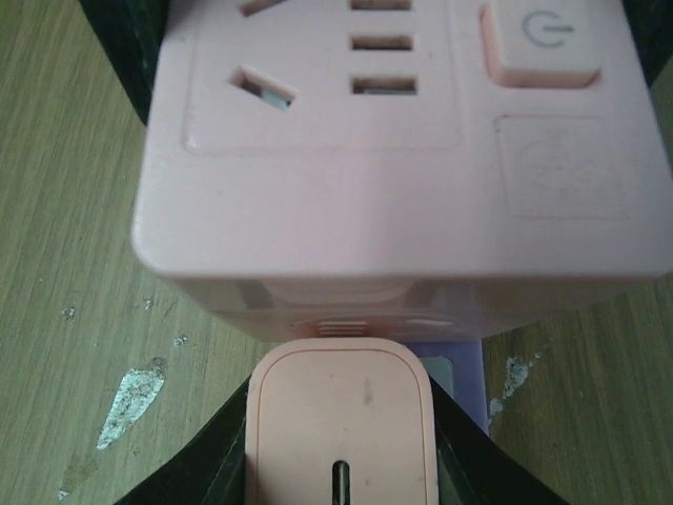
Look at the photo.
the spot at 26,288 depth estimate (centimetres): 14.6
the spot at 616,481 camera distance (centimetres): 12.2
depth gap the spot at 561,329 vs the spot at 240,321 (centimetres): 7.3
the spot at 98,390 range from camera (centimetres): 13.4
